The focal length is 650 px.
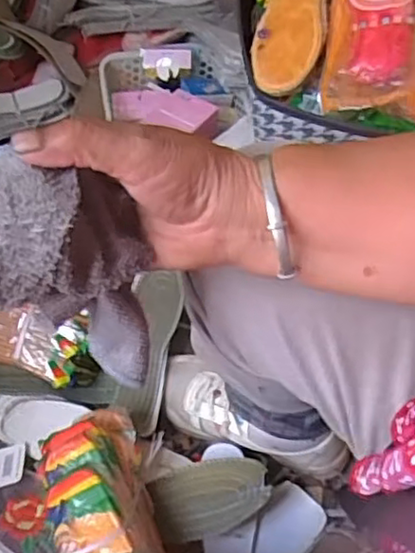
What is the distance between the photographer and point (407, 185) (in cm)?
30.6

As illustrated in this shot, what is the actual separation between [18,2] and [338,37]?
65.9 centimetres

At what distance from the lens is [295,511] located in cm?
70.9

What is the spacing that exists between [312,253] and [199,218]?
58mm

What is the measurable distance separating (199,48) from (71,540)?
0.64 meters

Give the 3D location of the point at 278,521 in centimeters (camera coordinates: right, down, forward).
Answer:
(7.3, 25.7, 70.6)

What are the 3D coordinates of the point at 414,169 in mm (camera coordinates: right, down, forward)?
(97, -51, 310)

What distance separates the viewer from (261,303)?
14.88 inches

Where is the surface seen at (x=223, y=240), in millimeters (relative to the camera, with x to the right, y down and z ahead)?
(7, -18, 318)

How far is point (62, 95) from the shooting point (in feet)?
3.02

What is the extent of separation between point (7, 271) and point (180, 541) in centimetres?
49.9

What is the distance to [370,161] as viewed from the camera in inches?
12.32

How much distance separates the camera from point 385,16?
601 millimetres

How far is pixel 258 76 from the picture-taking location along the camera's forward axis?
2.026 ft

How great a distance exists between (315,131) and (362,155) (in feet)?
0.99

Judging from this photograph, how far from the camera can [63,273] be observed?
280 mm

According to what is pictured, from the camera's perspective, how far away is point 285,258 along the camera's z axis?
1.023 feet
